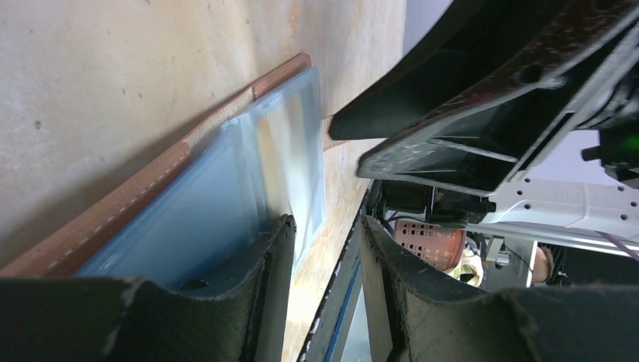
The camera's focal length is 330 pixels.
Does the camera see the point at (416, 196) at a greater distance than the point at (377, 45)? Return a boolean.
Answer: true
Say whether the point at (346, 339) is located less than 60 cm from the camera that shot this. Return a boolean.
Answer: true
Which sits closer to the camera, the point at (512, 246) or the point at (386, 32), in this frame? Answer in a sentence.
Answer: Looking at the point at (512, 246) and the point at (386, 32), what sits nearer the lens is the point at (386, 32).
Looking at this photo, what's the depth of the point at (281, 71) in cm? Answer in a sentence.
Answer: Along the camera's viewing axis, the point at (281, 71) is 14.1 cm out.
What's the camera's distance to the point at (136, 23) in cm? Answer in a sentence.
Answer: The distance from the camera to the point at (136, 23) comes out to 7.2 cm.
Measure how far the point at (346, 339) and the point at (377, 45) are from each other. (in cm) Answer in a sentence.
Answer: Measured in 3D, the distance from the point at (346, 339) to the point at (377, 45) is 33.0 cm.
